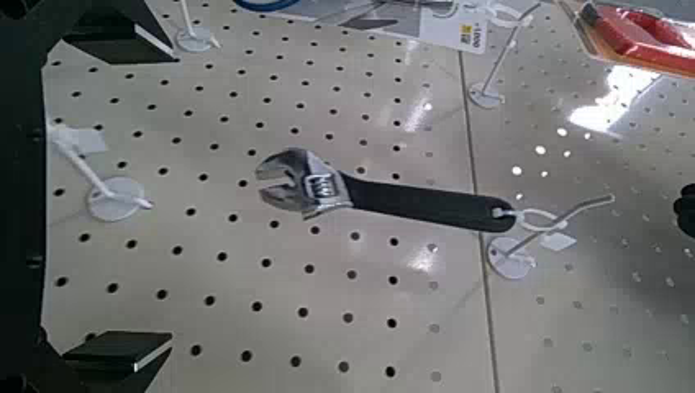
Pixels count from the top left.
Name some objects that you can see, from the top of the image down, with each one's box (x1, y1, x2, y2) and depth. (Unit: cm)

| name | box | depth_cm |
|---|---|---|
| white pegboard hook | [175, 0, 221, 52] | 32.6 |
| packaged tool | [559, 0, 695, 77] | 27.8 |
| white pegboard hook | [469, 2, 541, 110] | 35.2 |
| red tool | [580, 3, 695, 72] | 28.6 |
| white pegboard hook | [46, 123, 154, 221] | 23.7 |
| black handled adjustable wrench | [256, 147, 515, 233] | 19.1 |
| black object | [341, 174, 516, 233] | 19.6 |
| white pegboard hook | [487, 195, 615, 278] | 26.6 |

